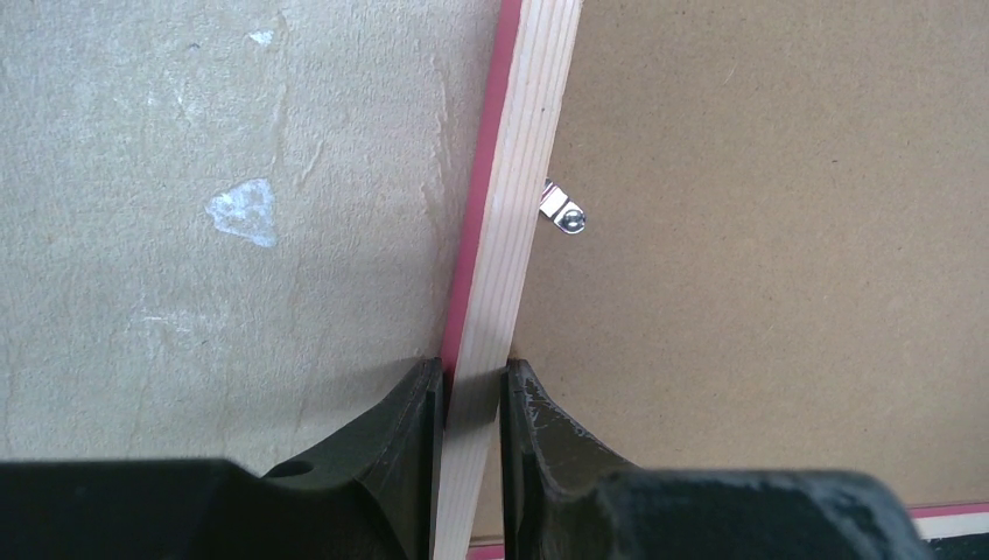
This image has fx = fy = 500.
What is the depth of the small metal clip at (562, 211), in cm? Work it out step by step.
Physical size: about 1.6 cm
Edge pixels: (543, 192), (581, 230)
Size in pixels = sqrt((581 - 543)^2 + (230 - 192)^2) = 54 px
Depth = focal length * physical size / size in pixels = 500 * 1.6 / 54 = 14.8 cm
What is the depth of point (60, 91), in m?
0.108
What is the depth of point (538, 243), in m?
0.144
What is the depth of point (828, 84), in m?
0.152
